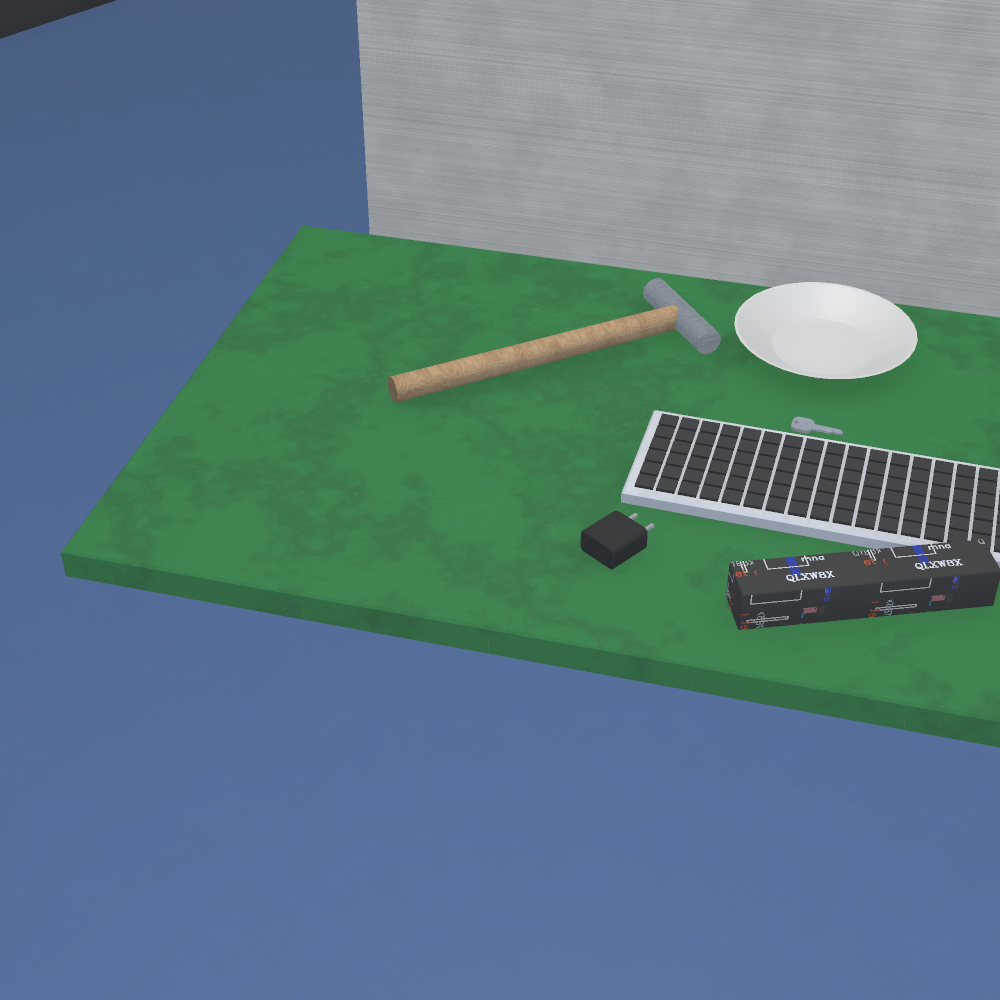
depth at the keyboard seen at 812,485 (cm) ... 141
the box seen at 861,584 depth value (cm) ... 128
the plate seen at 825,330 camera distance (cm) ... 163
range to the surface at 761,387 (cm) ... 156
